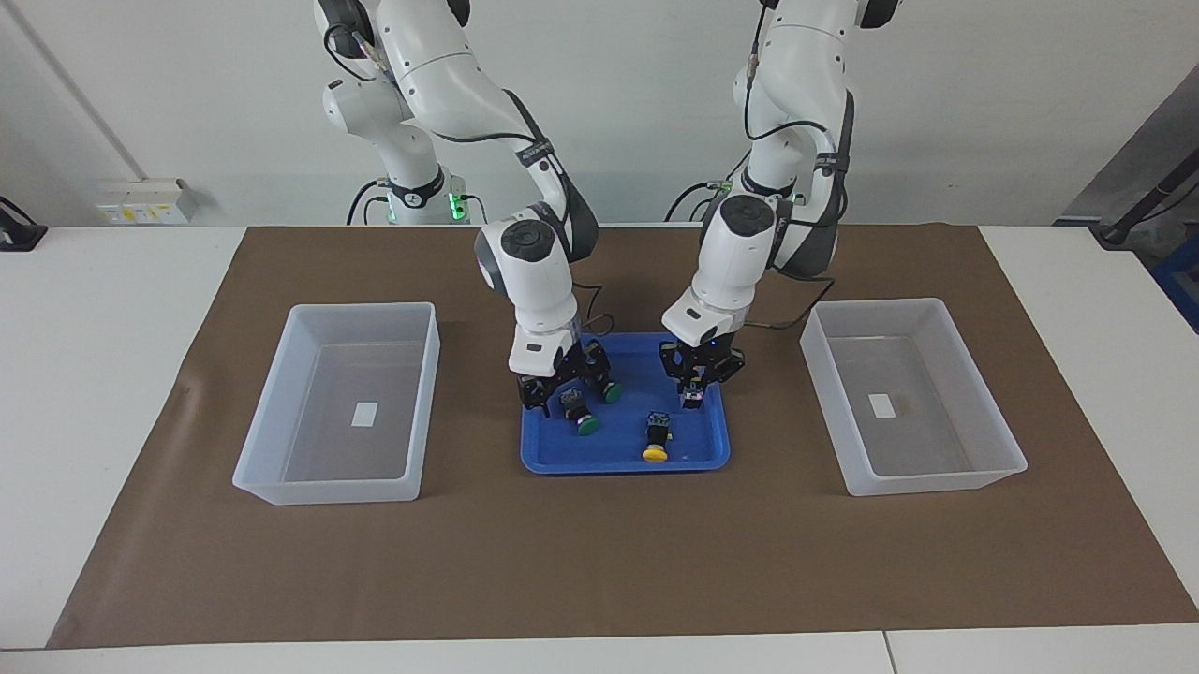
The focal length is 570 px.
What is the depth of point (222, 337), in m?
1.05
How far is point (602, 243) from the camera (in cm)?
121.7
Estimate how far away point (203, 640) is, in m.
0.77
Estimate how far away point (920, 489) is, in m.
0.91
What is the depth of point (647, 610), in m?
0.80
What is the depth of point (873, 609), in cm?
80.7
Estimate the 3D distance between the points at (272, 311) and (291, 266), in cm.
12.3
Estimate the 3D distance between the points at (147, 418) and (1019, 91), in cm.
232.3
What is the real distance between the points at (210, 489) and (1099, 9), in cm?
232.4
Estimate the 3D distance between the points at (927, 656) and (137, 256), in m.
1.55
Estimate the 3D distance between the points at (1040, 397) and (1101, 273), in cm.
40.7
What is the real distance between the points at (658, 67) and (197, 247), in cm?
122.7
